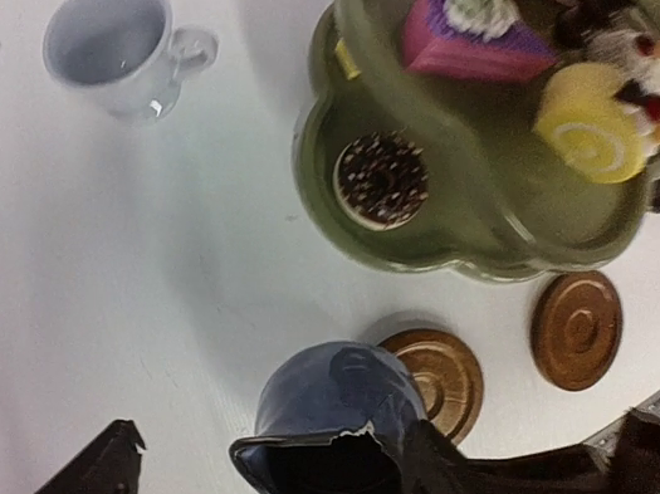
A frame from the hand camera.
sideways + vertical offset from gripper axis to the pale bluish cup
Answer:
4.6 in left and 3.4 in up, roughly.
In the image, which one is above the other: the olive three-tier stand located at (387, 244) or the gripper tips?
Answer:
In the image, the olive three-tier stand located at (387, 244) is above the gripper tips.
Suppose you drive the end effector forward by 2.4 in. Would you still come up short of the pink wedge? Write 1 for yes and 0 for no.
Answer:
1
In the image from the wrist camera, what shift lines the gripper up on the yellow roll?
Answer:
Move the gripper 5.8 in right and 2.3 in up.
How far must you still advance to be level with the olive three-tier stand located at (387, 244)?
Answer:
Around 8.4 in to go.
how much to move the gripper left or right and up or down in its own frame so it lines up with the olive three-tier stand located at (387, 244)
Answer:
To line the gripper up with the olive three-tier stand located at (387, 244) in its own frame, it should move 3.3 in right and 2.3 in down.
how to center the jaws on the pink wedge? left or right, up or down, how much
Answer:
Adjust 3.3 in right and 3.6 in up.
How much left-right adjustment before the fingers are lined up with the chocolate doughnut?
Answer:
Looks like 2.9 in right.
